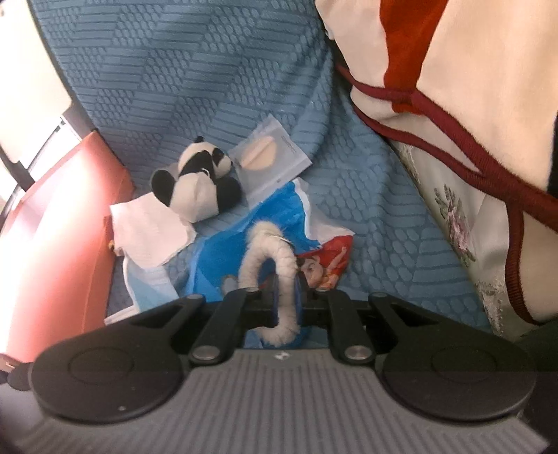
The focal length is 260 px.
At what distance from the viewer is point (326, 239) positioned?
0.186 meters

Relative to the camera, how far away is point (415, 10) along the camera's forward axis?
11.3 cm

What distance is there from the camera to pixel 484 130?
0.260ft

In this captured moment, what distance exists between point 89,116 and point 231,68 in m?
0.234

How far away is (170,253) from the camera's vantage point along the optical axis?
0.263 m

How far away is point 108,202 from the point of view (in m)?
0.307

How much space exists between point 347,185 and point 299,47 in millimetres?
189

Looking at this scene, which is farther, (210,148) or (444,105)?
(210,148)

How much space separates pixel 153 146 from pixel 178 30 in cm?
17.5

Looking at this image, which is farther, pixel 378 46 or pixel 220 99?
pixel 220 99

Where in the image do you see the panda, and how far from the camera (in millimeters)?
(195, 185), 255 millimeters

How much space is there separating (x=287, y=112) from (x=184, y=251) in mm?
209

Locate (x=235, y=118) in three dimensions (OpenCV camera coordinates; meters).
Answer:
(-0.065, -0.128, 0.326)

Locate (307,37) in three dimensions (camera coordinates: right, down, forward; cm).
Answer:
(3.0, -22.1, 26.9)

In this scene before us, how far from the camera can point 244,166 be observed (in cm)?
30.9

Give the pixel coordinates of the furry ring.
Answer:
(268, 258)

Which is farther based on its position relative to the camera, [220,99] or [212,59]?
[220,99]

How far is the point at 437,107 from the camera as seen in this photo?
113 mm

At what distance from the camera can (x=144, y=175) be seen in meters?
0.365
